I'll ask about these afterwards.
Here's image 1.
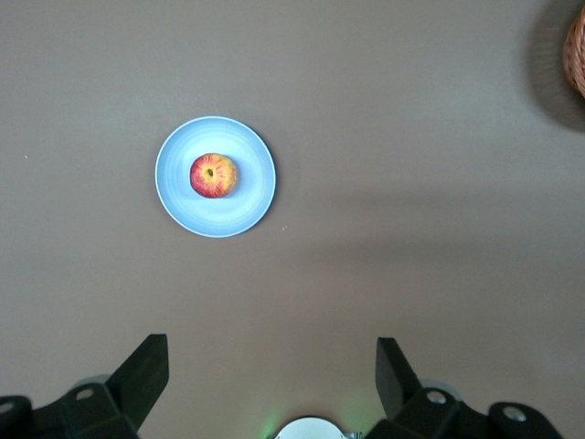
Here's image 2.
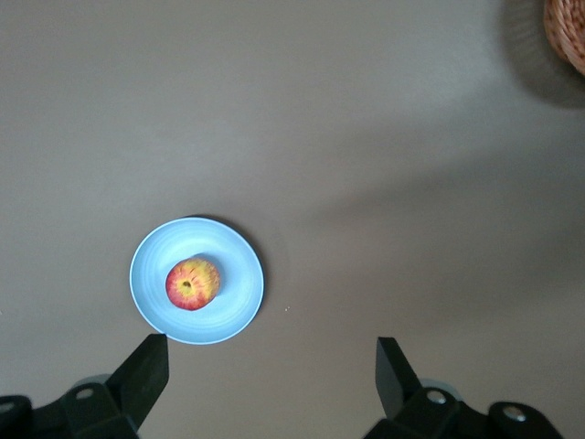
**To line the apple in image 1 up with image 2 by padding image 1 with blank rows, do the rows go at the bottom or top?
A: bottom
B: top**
B

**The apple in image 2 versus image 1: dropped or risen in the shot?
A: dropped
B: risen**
A

